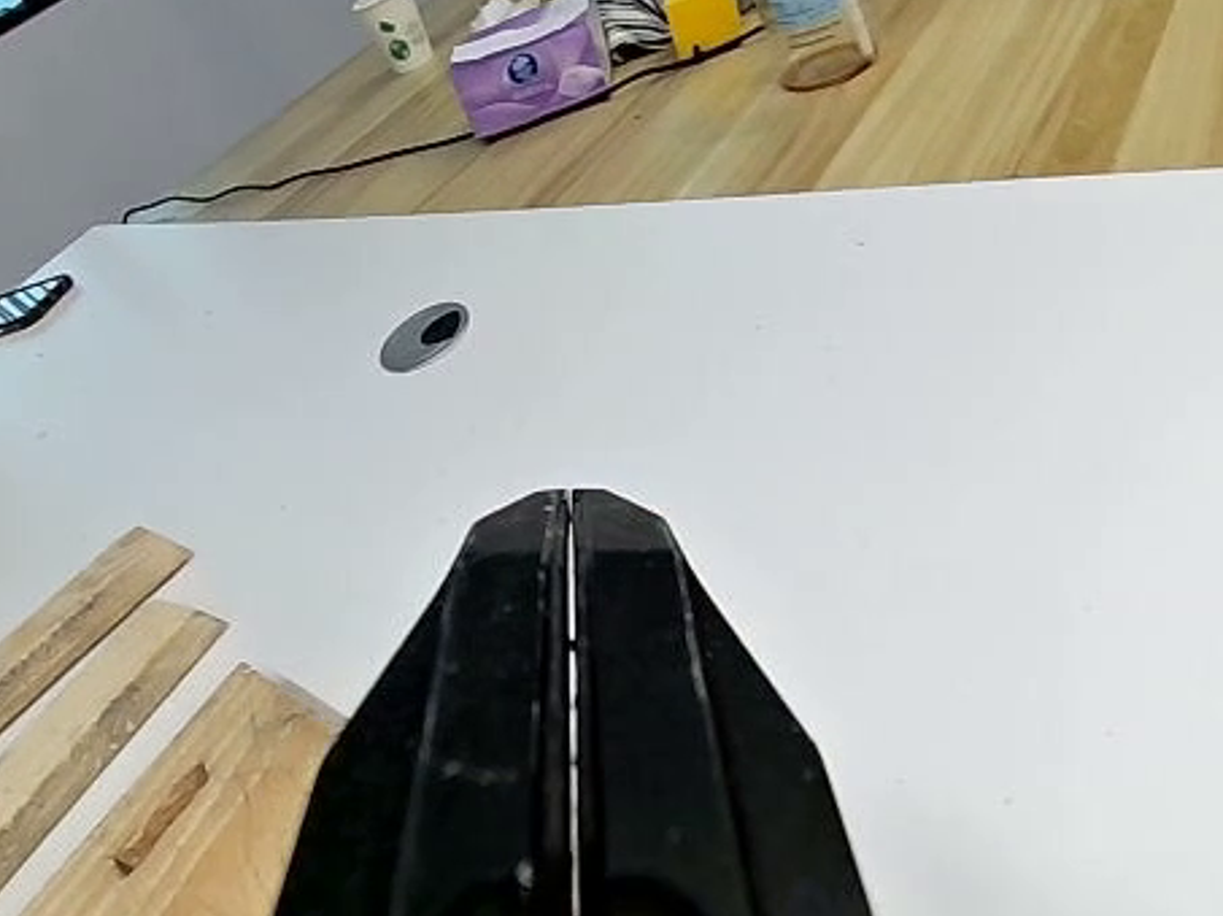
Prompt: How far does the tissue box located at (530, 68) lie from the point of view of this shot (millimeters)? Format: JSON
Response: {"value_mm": 654}

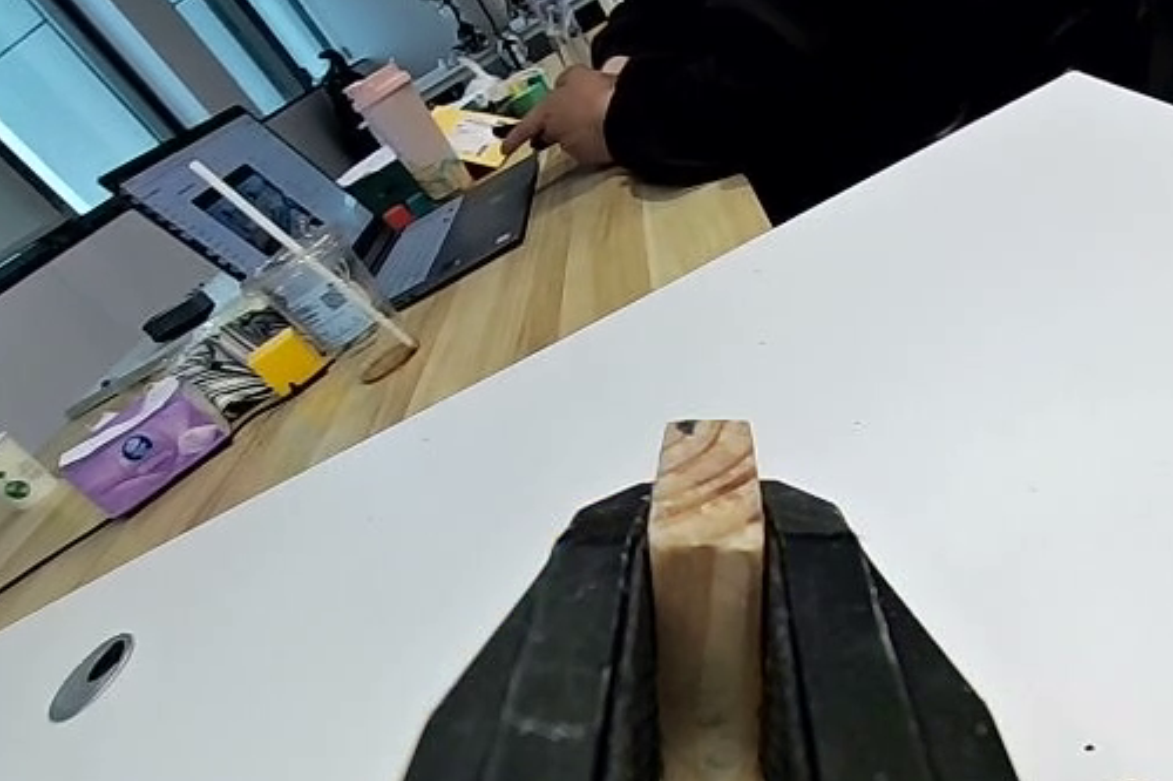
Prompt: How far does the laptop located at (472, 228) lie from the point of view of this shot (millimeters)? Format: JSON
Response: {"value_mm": 876}

